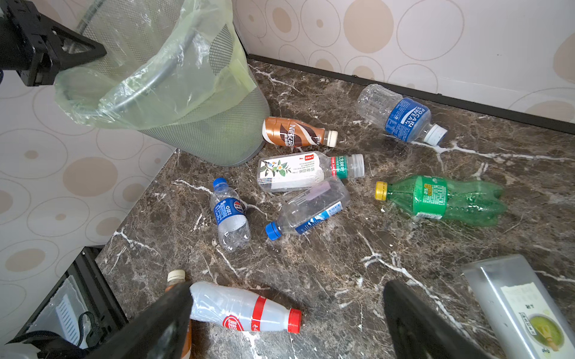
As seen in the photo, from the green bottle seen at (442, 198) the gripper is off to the left.
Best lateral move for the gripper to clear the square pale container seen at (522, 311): left.
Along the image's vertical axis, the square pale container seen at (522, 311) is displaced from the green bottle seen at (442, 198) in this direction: down.
